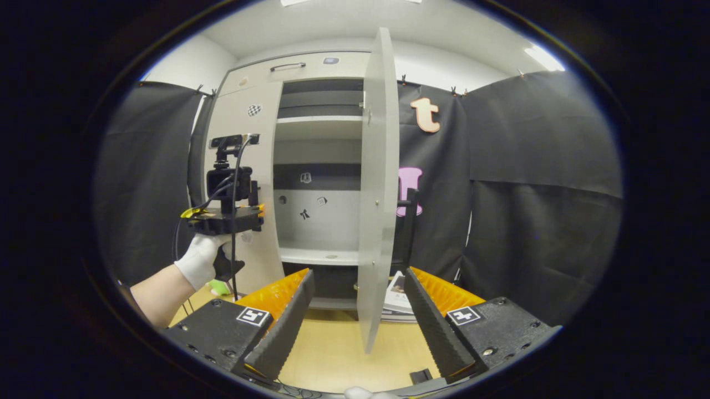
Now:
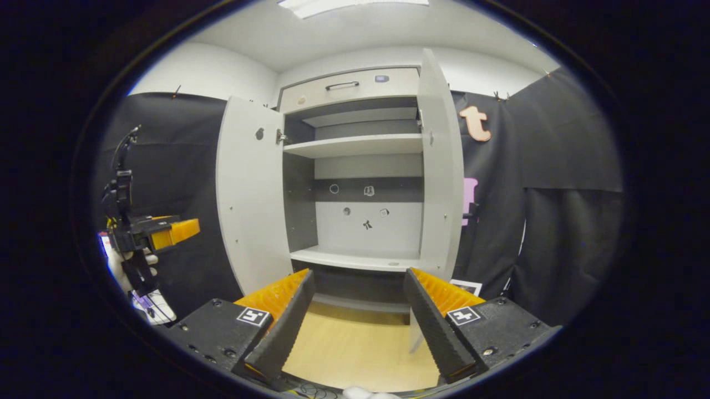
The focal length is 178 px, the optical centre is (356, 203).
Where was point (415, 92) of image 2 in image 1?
[362, 74]
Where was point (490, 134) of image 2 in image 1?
[439, 126]
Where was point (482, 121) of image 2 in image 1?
[433, 112]
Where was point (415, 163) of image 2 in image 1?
[356, 149]
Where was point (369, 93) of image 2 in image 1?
[314, 74]
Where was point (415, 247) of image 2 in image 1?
[353, 239]
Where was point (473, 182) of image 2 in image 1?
[418, 172]
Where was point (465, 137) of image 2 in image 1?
[412, 127]
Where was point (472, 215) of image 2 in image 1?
[411, 203]
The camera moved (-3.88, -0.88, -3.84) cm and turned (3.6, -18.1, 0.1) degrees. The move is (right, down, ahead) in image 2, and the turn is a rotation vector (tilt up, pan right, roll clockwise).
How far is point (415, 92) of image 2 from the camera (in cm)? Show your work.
Match in image 1: (362, 74)
Lens distortion: too large to triangulate
Depth by eye ≈ 42.1 cm
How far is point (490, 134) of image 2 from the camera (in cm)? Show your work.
Match in image 1: (439, 126)
Lens distortion: too large to triangulate
Depth by eye ≈ 79.5 cm
